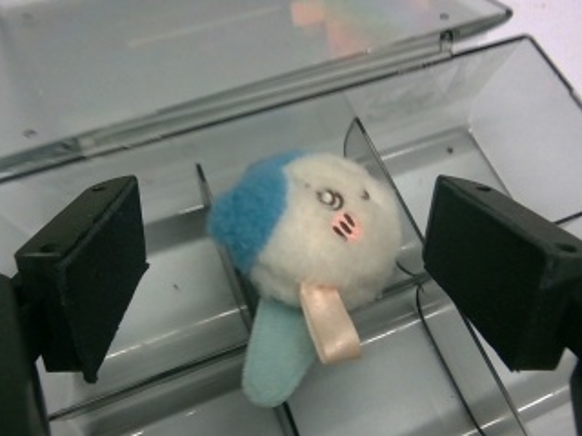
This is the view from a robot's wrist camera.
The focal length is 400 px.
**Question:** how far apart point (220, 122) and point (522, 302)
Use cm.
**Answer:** My estimate is 8.9 centimeters.

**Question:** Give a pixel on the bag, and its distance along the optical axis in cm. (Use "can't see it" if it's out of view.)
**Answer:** can't see it

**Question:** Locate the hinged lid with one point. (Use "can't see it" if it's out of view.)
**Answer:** (171, 62)

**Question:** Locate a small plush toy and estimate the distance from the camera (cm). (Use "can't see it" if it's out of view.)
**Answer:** (308, 246), 10.5 centimeters

